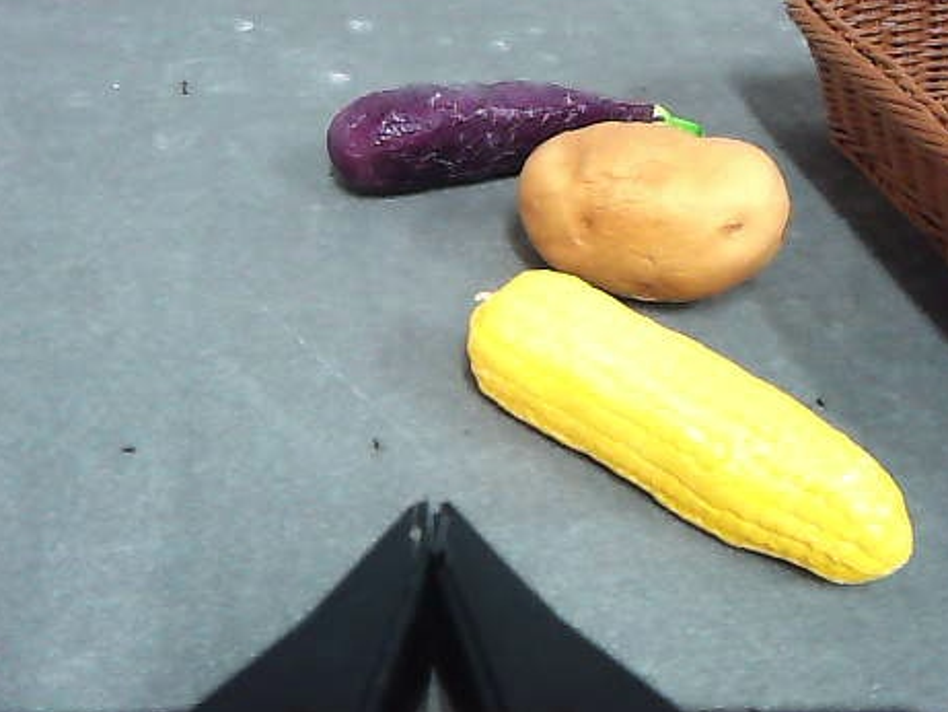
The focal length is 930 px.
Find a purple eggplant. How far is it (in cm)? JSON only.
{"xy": [422, 136], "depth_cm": 37.3}
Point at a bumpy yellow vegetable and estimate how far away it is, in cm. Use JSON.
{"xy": [617, 385], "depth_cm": 25.4}
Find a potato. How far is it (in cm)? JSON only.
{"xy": [665, 215], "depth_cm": 30.7}
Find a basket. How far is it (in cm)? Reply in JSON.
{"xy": [946, 75], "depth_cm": 46.6}
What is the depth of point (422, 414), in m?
0.291
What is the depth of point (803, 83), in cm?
50.9
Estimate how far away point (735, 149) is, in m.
0.320
